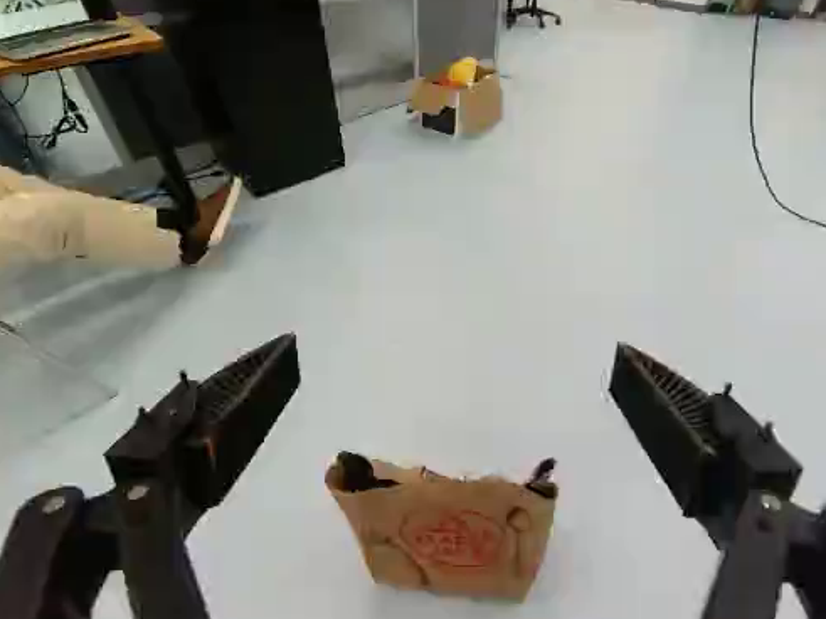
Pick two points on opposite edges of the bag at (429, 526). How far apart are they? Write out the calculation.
Actual size ~ 31.8 cm
Edge pixels: (349, 524), (550, 531)
Size in the image = sqrt((550 - 349)**2 + (531 - 524)**2) = 201 px
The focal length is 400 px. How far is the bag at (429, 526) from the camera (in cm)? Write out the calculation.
Depth = focal length * actual size / size in the image = 400 * 31.8 / 201 = 63.3 cm
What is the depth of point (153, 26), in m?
1.276
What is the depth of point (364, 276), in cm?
140.9
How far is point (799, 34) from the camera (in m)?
4.981
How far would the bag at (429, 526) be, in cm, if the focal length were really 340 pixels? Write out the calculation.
Depth = focal length * actual size / size in the image = 340 * 31.8 / 201 = 53.8 cm
